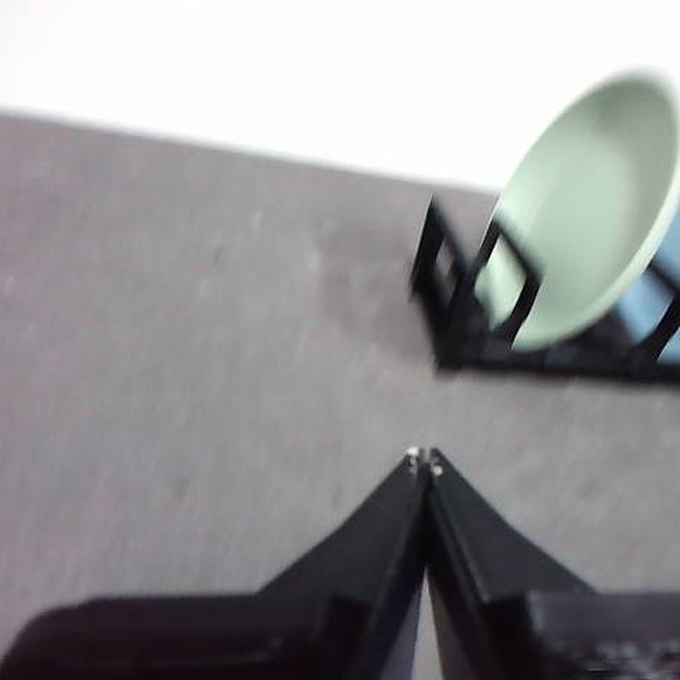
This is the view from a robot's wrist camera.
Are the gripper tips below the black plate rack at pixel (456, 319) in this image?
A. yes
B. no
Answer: A. yes
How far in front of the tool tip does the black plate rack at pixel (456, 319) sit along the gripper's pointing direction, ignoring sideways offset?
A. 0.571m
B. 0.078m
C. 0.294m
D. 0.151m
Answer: C. 0.294m
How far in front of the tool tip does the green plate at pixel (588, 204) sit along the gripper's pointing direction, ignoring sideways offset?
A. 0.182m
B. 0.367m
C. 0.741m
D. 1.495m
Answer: B. 0.367m
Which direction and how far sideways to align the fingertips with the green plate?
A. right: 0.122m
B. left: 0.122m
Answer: A. right: 0.122m
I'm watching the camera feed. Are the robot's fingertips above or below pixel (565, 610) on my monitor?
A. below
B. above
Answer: B. above
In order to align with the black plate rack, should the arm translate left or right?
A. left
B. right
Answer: B. right
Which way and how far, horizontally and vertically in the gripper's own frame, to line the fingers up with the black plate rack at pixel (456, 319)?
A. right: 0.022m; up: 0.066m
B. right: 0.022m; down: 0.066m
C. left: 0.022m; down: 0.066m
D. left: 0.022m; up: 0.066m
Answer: B. right: 0.022m; down: 0.066m
